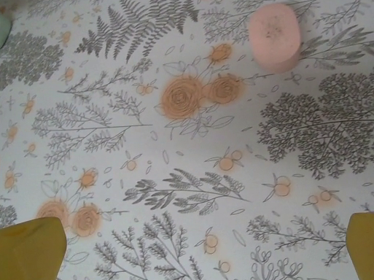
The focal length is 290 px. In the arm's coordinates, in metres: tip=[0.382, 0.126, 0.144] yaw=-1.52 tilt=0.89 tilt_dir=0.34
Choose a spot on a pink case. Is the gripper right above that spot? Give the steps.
Pink case: pixel (275, 36)
Going straight down, the gripper lands at: (265, 234)
Gap right in the image ≈ 0.027 m
Gap up in the image ≈ 0.147 m
Image right, in the arm's axes = (cos(yaw), sin(yaw)) = (cos(-1.52), sin(-1.52)) = (0.051, -0.999)
Image up, in the arm's axes = (-sin(yaw), cos(yaw)) = (0.999, 0.051)
Move = gap right × image right + gap up × image up = 0.027 × (0.051, -0.999) + 0.147 × (0.999, 0.051) = (0.148, -0.019) m
Target = tip + move = (0.382, 0.126) + (0.148, -0.019) = (0.530, 0.107) m
Distance to move = √(0.148² + (-0.019)²) = 0.149 m
Lined up (within 0.02 m)? 0.149 ≥ 0.02, so no
